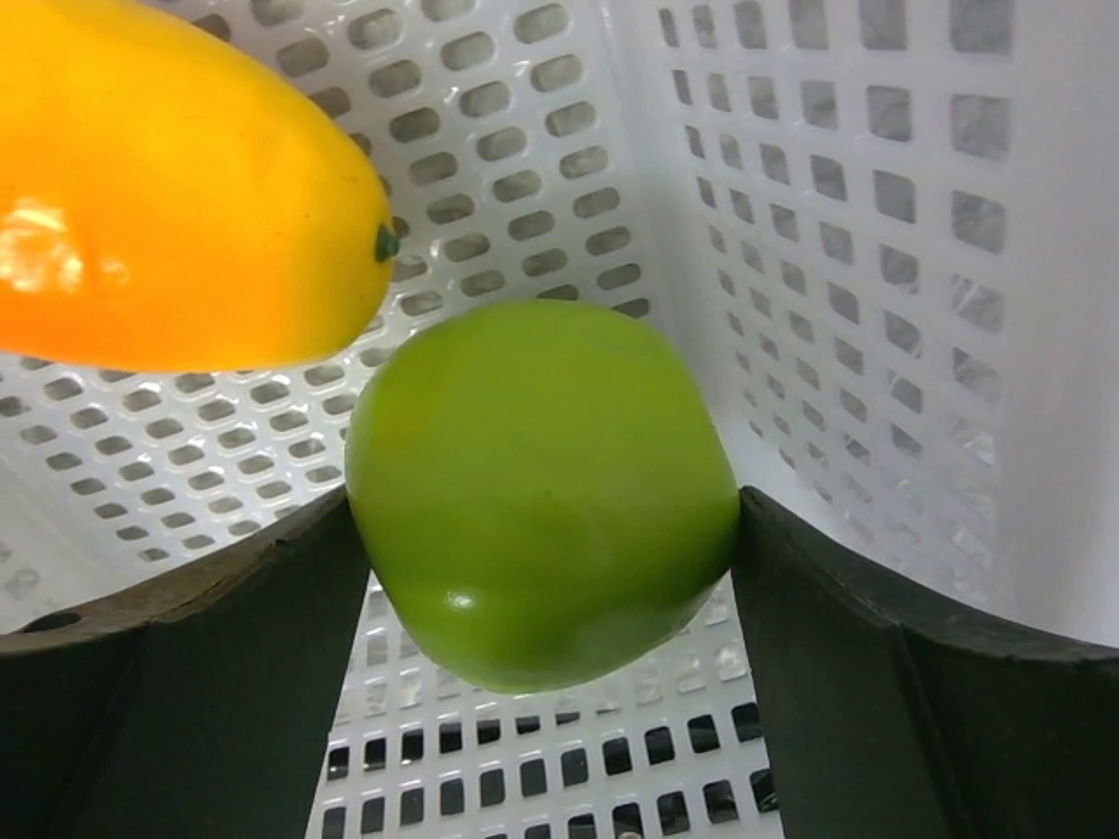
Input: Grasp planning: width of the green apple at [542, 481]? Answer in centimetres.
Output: 6.6 centimetres
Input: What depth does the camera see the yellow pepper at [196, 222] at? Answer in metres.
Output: 0.104 metres
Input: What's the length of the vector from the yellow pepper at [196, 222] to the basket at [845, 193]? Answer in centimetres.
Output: 9.6 centimetres
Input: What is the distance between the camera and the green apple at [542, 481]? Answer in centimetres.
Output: 11.1 centimetres
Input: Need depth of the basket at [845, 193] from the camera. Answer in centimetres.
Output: 9.7 centimetres
